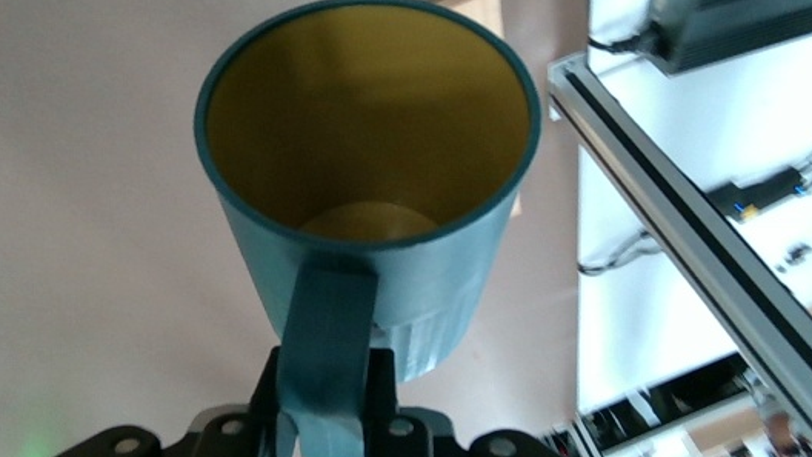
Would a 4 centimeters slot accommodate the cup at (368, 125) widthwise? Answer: no
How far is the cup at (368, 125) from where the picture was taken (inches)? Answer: 7.9 inches
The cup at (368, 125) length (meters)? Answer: 0.110 meters
